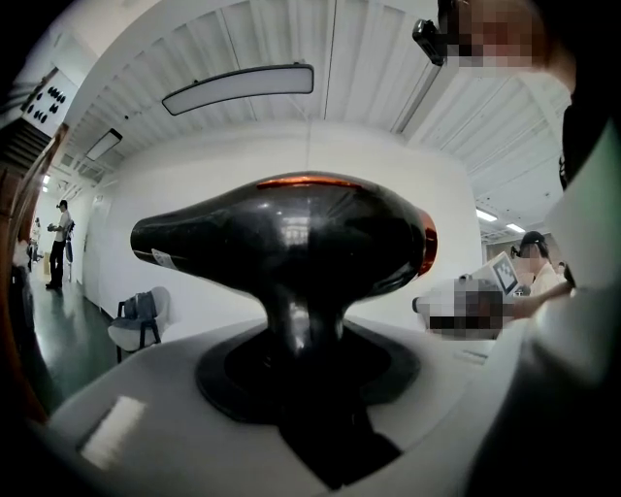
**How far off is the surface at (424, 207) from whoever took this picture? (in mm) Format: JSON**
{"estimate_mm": 1119}

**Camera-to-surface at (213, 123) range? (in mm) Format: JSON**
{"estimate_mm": 1208}

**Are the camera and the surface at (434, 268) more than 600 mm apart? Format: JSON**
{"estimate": true}

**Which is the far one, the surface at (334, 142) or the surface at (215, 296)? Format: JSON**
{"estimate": "surface at (334, 142)"}

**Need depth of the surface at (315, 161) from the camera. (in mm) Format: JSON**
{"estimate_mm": 1165}

